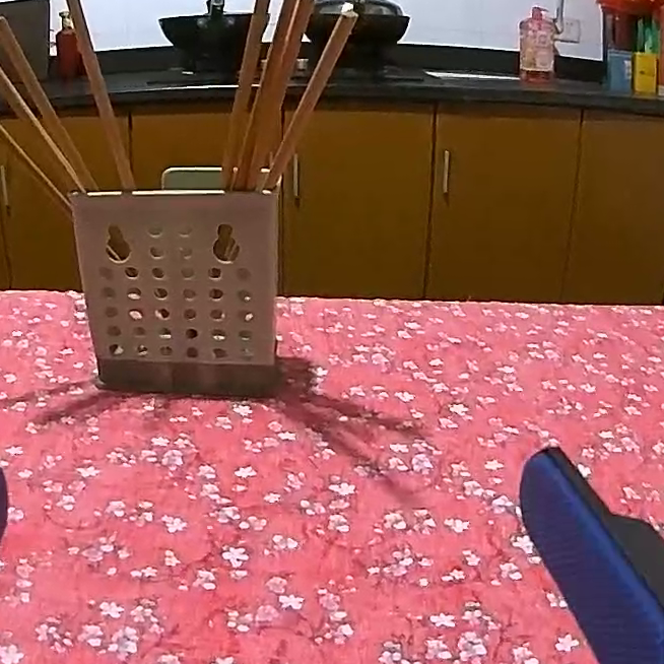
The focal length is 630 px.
Q1. For the perforated square holder seen at (180, 271) to be deleted by the crop, which half of the frame should be trimmed off, left or right?
A1. Left

Q2. Was the camera aimed too far right to have the perforated square holder seen at (180, 271) centred?
A2. Yes

